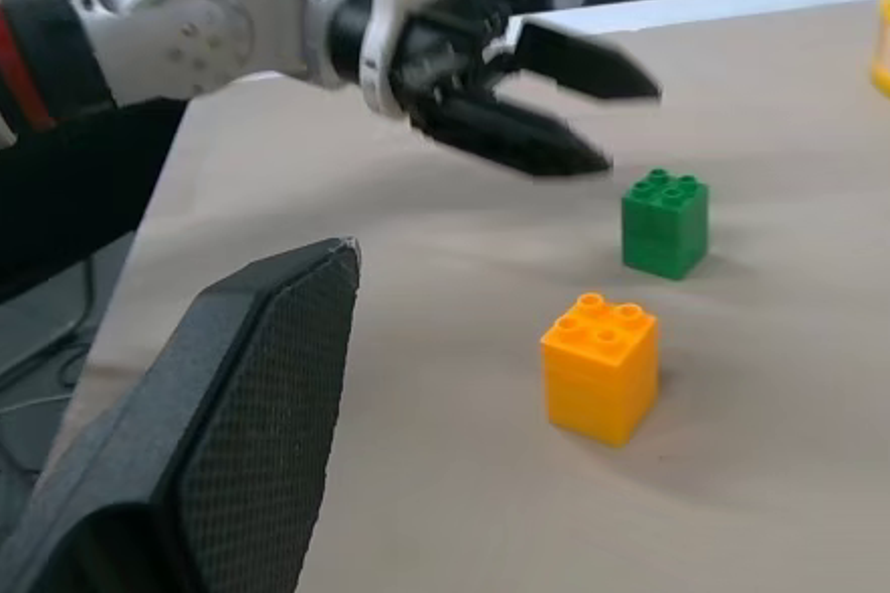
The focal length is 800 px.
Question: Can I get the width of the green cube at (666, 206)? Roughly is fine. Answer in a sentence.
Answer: It measures about 4 centimetres.

